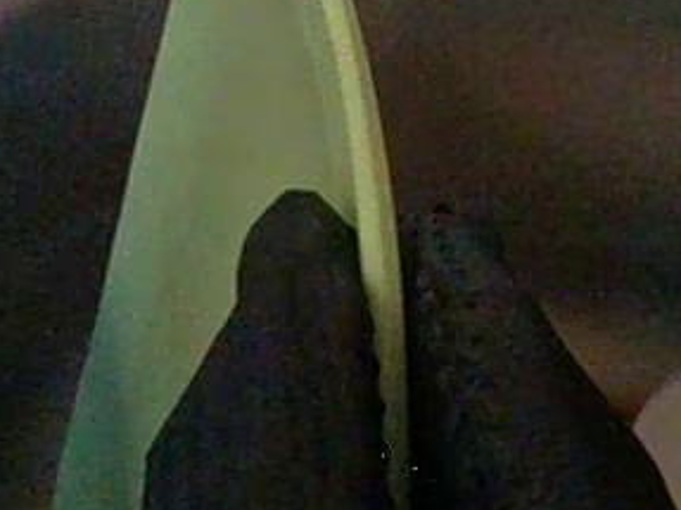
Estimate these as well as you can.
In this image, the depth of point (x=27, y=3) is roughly 29 centimetres.
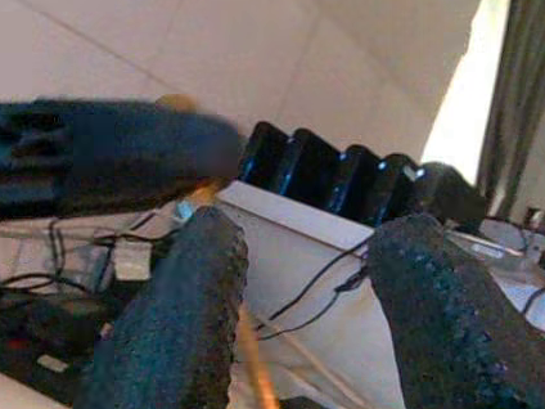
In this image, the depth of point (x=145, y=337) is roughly 6 centimetres.
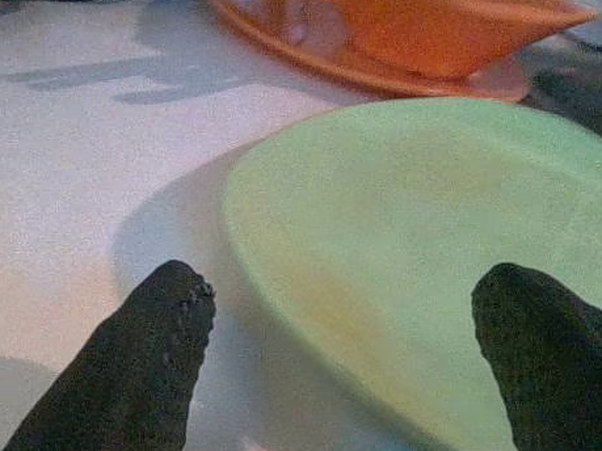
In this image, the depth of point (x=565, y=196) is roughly 25 centimetres.
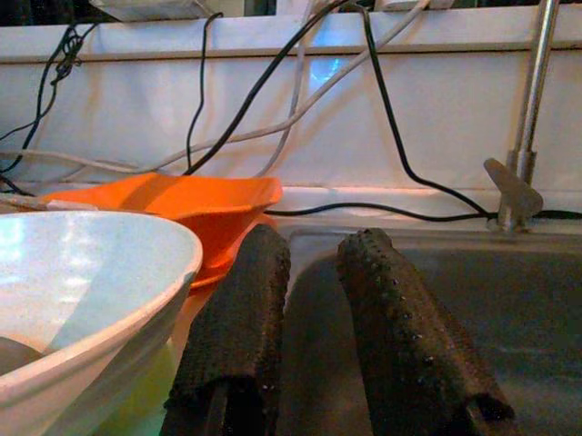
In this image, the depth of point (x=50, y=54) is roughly 47 centimetres.
